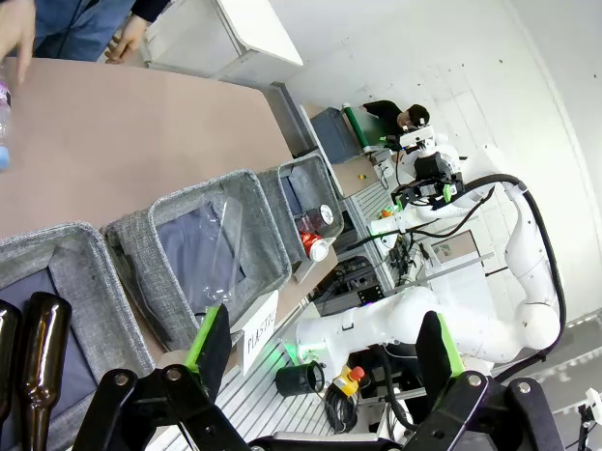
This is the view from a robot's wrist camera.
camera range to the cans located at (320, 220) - 82.5 centimeters
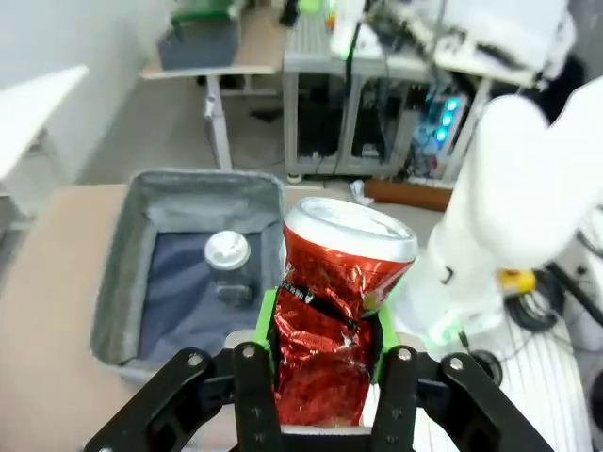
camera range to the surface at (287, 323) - 12.4 centimeters
